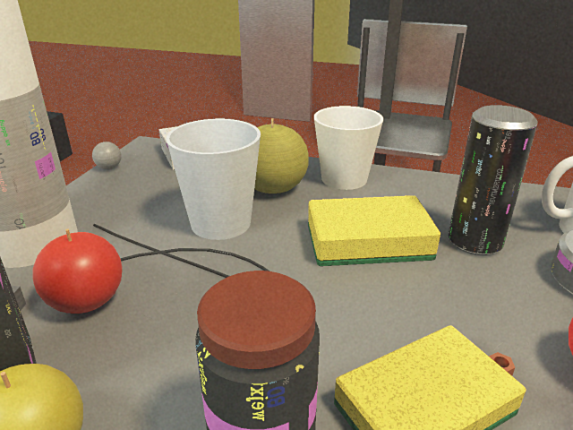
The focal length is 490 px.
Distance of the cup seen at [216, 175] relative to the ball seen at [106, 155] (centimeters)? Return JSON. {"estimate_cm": 23.5}
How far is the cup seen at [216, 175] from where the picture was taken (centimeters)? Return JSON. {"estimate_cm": 44.8}
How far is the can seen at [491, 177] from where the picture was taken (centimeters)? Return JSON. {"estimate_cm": 42.8}
